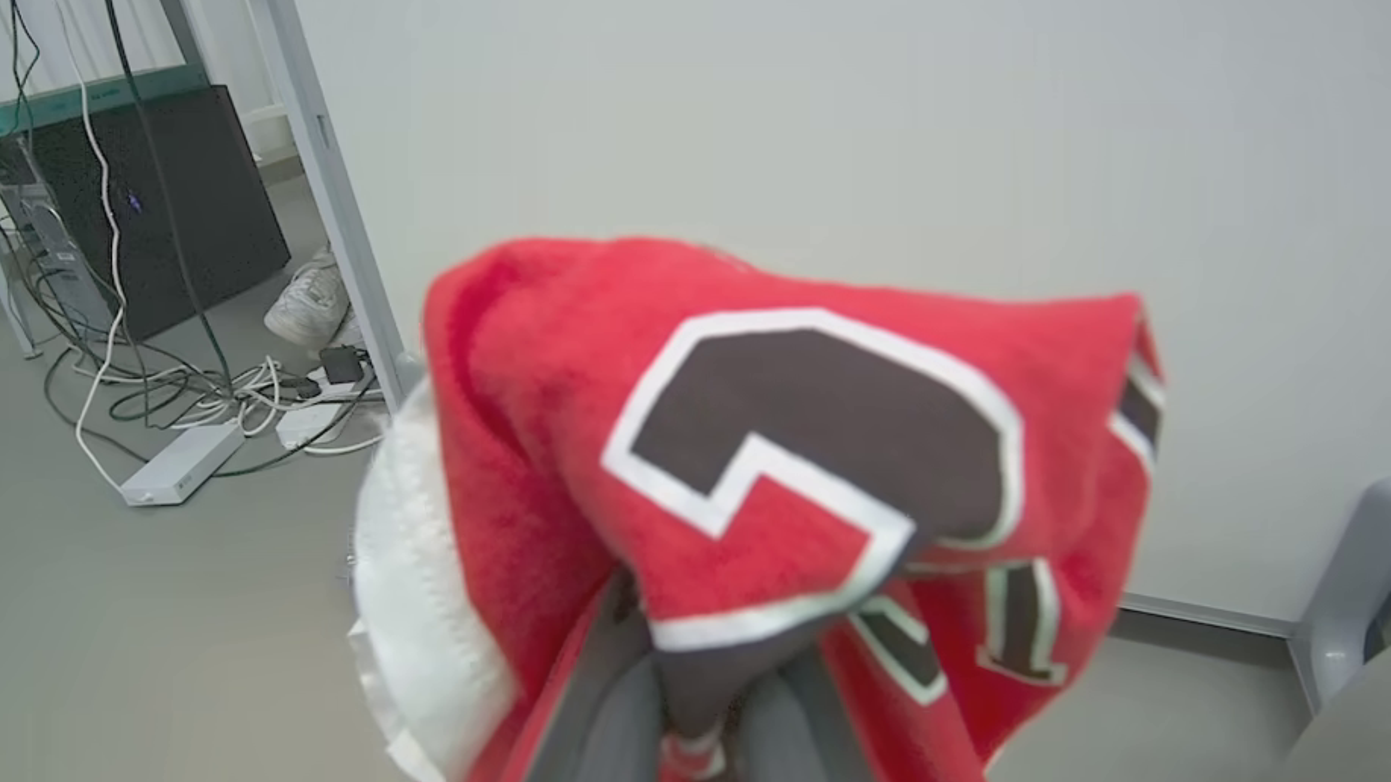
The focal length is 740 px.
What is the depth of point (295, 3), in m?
0.65
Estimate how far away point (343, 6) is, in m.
0.64
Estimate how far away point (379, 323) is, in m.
0.85
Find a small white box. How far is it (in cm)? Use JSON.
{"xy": [204, 447], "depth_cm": 114.9}
